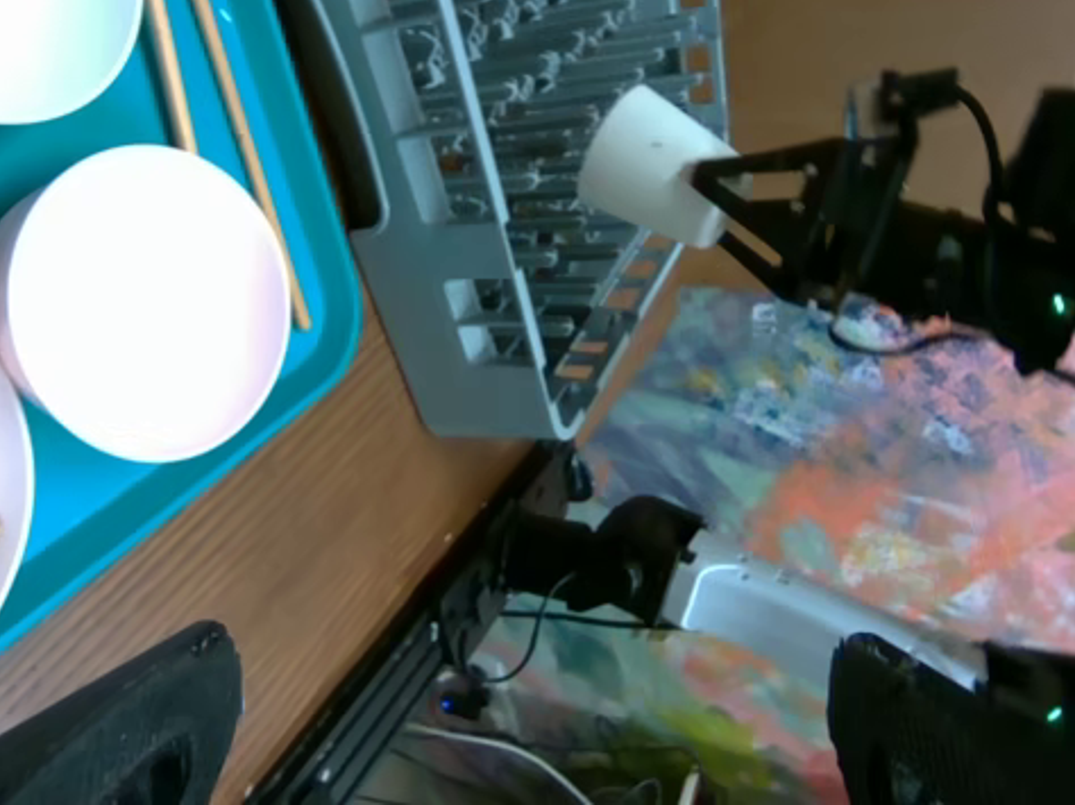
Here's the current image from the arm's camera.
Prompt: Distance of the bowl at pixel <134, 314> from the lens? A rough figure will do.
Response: 31 cm or so.

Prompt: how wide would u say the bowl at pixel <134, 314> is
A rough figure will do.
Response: I'd say 11 cm.

